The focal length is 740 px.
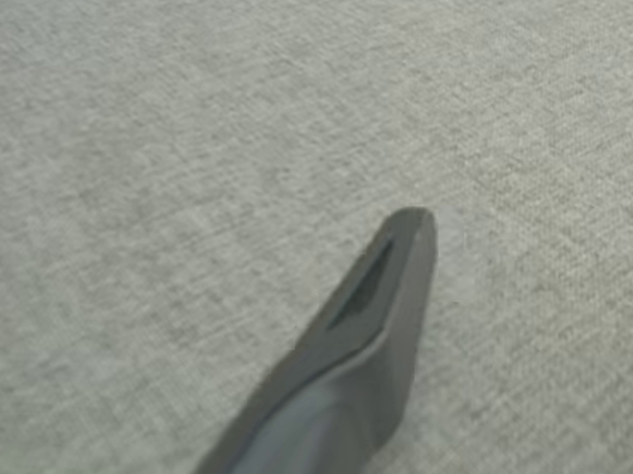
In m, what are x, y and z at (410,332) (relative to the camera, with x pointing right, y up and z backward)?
(0.011, -0.012, -0.091)

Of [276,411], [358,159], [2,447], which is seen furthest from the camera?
[358,159]

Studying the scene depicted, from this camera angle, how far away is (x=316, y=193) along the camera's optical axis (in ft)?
0.429

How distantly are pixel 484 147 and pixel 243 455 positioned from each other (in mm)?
84

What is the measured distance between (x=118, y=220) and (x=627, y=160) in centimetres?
8.9

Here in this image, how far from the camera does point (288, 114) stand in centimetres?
15.0

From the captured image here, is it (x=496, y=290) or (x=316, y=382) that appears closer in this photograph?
(x=316, y=382)

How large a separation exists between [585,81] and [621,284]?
0.064 meters

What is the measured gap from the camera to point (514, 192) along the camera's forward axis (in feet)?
0.422

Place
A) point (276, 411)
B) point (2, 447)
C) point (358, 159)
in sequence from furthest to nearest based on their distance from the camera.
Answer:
point (358, 159) > point (2, 447) > point (276, 411)

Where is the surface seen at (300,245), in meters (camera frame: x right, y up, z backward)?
(-0.002, -0.001, -0.121)

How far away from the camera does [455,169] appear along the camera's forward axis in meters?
0.134

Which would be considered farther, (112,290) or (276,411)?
(112,290)

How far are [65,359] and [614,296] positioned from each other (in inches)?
3.00

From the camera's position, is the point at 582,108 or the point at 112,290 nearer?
the point at 112,290

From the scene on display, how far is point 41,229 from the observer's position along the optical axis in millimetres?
129

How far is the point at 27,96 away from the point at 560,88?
104 mm

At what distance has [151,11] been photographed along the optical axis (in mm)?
186

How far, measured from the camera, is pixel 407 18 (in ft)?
0.590

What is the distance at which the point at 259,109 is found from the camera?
0.495ft

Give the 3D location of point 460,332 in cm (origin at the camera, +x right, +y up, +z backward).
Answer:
(2.0, -1.4, -10.6)

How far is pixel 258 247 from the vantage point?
0.122 m

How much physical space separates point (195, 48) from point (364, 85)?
3.8cm
